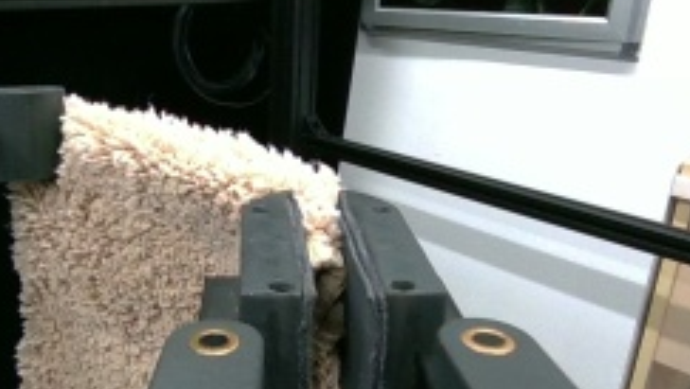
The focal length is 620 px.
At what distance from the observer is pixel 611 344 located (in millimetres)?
1339

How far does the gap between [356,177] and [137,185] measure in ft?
5.086

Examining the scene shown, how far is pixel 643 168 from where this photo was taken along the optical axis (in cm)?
121.9

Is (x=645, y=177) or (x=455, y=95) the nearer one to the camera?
(x=645, y=177)

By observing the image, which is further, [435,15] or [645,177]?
[435,15]

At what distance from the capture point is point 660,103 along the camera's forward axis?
1183 millimetres

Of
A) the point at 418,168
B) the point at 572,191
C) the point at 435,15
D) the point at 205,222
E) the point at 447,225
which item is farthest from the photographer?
the point at 447,225

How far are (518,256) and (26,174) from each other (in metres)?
1.366

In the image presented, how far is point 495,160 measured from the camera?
1403mm

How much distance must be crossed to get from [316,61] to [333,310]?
130.1 cm

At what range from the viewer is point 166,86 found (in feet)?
4.299

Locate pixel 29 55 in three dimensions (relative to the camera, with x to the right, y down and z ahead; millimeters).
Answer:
(-578, -257, 1068)

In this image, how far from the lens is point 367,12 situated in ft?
5.008

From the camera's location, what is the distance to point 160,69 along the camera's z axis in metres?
1.286

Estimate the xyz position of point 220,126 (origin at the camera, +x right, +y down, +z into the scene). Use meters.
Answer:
(-0.296, -0.160, 1.428)

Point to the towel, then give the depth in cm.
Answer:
(137, 248), 16.0 cm

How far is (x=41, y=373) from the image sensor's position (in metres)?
0.183

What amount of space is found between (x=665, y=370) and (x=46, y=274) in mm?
1530
